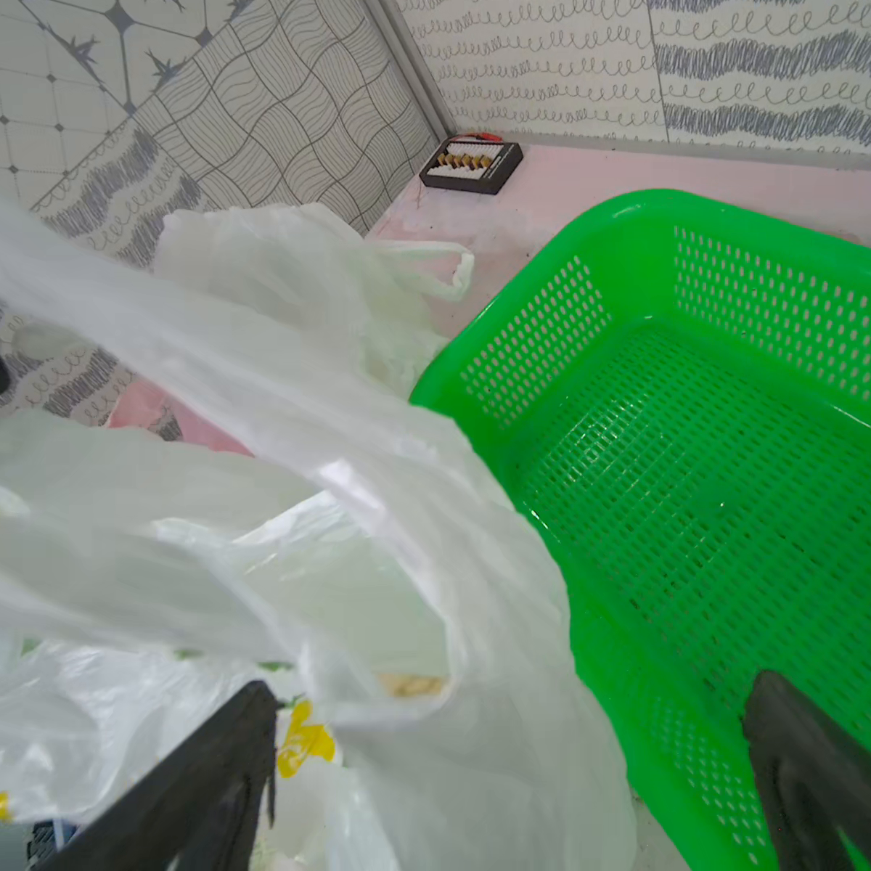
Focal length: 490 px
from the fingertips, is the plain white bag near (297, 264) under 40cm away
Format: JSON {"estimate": true}
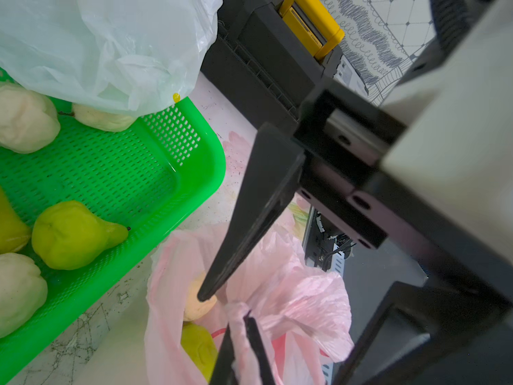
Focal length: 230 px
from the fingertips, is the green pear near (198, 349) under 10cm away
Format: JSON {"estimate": false}
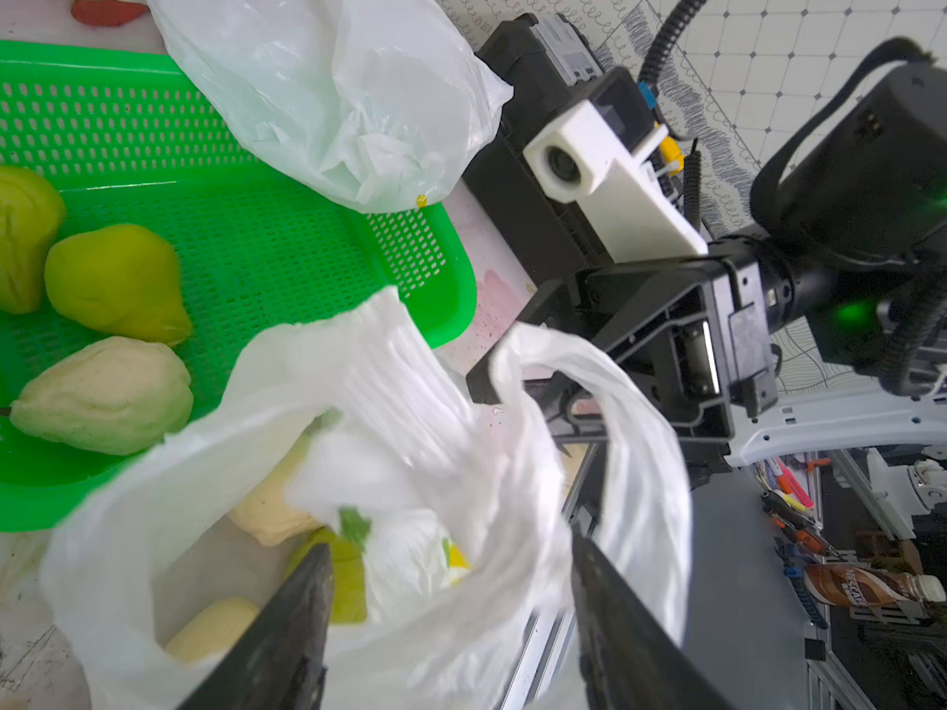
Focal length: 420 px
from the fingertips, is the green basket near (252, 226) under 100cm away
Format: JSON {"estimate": true}
